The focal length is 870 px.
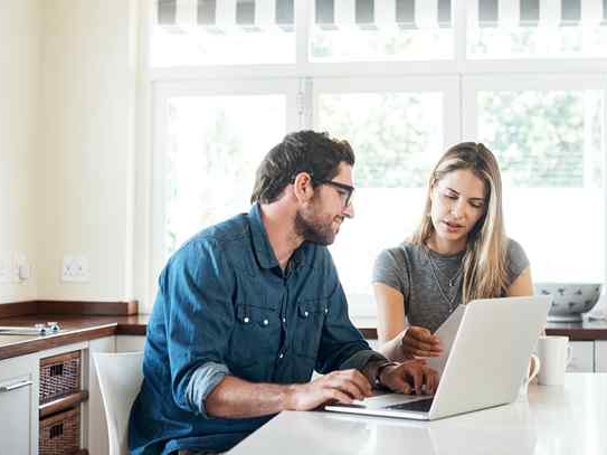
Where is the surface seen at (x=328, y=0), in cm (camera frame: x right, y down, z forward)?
(11, -100, 385)

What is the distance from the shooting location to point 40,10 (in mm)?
3848

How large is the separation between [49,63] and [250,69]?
2.93 feet

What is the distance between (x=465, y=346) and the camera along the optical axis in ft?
4.85

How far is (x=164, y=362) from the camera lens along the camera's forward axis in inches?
74.4

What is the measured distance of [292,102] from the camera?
3838 mm

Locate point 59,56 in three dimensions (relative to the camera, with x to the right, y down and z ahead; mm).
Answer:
(-1079, -758, 3859)

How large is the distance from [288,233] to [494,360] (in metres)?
0.61

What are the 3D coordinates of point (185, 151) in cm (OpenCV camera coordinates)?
(-53, -34, 393)

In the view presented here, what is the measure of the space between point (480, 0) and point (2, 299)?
237 cm

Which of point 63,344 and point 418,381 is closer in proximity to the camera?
point 418,381

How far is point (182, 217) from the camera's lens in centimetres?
392

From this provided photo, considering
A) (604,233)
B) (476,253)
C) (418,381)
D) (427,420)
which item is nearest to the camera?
(427,420)

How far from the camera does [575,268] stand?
3.66 metres

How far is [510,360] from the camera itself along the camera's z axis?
5.39 feet

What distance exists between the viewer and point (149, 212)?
3915 millimetres

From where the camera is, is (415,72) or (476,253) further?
(415,72)

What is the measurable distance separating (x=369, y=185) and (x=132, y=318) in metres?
1.16

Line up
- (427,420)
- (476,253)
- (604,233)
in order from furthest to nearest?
(604,233), (476,253), (427,420)

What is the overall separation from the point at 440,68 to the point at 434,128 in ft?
0.84

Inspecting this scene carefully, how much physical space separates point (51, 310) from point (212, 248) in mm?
2147

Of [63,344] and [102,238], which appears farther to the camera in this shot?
[102,238]

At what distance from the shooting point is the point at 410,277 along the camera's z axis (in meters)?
2.46
